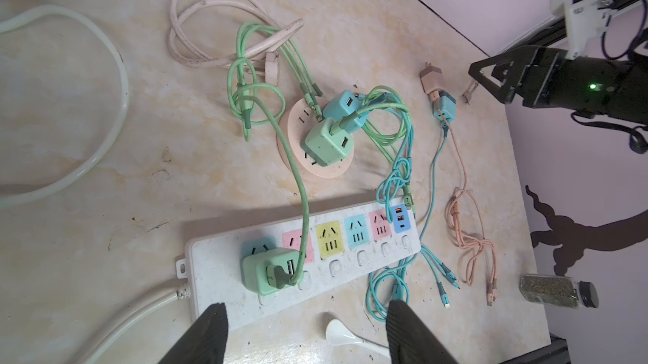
Query: Suppose the white power strip at (x=213, y=264) moved straight down the image without any sideways drift. Would it end up in the left half of the frame?
Result: yes
Query: If the camera pans left, does the white power strip at (x=213, y=264) leave the frame later or earlier than whatever is at the centre right now?
Result: later
